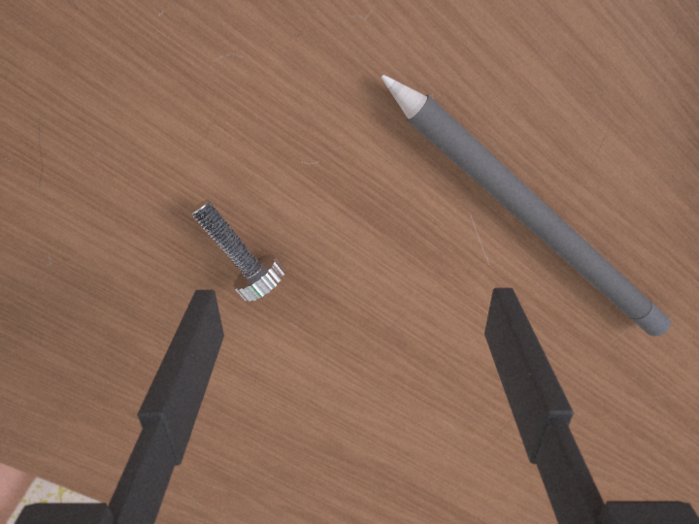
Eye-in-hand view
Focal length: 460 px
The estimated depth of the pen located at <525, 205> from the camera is fifteen centimetres.
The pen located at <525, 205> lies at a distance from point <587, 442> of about fifteen centimetres.
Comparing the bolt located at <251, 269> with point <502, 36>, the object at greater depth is the bolt located at <251, 269>.
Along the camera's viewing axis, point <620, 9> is thirteen centimetres out.
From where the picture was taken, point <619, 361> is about twenty centimetres away.
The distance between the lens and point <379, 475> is twenty-six centimetres.
